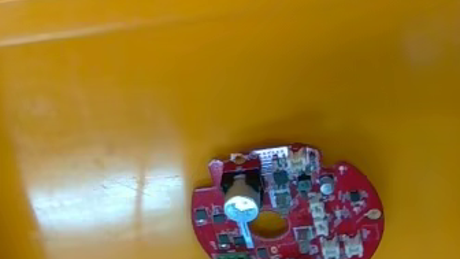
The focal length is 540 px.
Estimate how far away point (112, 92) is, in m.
0.236
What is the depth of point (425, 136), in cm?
25.1
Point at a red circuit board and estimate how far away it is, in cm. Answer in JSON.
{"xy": [349, 217], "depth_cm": 25.2}
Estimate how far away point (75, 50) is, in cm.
22.7
